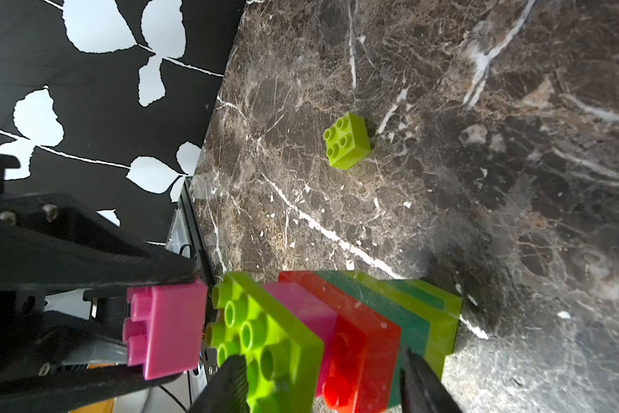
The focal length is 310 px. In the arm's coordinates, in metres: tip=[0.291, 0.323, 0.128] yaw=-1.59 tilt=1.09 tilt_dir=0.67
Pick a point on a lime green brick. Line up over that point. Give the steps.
Lime green brick: at (257, 329)
Spot straight below the gripper: (322, 366)
Offset right in the image ≈ -0.021 m
Offset up in the image ≈ 0.009 m
Image right, in the arm's axes = (cos(yaw), sin(yaw)) = (cos(-1.59), sin(-1.59)) = (-0.019, -1.000)
Image up, in the arm's axes = (-sin(yaw), cos(yaw)) = (1.000, -0.019)
Move = offset right × image right + offset up × image up = -0.021 × (-0.019, -1.000) + 0.009 × (1.000, -0.019) = (0.009, 0.021) m
Target = tip + move = (0.291, 0.323) + (0.009, 0.021) = (0.300, 0.344) m
Distance to move = √(0.009² + 0.021²) = 0.023 m
Lined up before the move (within 0.02 m)? 0.023 ≥ 0.02, so no
